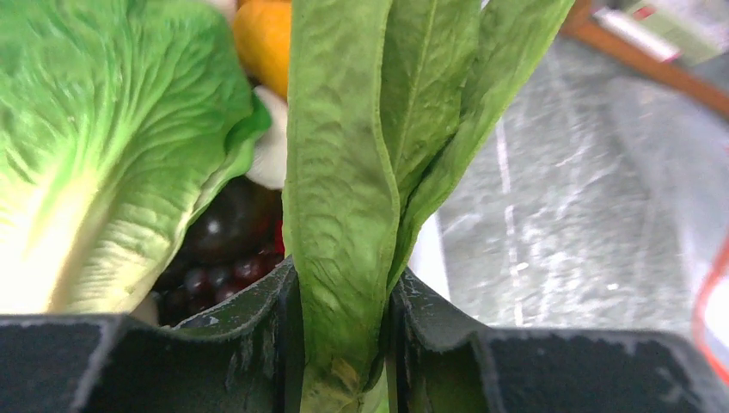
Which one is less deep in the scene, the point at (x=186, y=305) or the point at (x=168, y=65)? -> point at (x=168, y=65)
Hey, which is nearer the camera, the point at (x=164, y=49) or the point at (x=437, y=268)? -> point at (x=164, y=49)
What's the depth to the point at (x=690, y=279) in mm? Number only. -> 422
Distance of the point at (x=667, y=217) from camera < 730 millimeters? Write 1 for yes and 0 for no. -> 1
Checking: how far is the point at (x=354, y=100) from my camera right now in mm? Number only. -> 89
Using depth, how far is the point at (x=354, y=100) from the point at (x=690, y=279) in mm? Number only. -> 515
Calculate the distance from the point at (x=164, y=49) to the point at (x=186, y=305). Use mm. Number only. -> 173
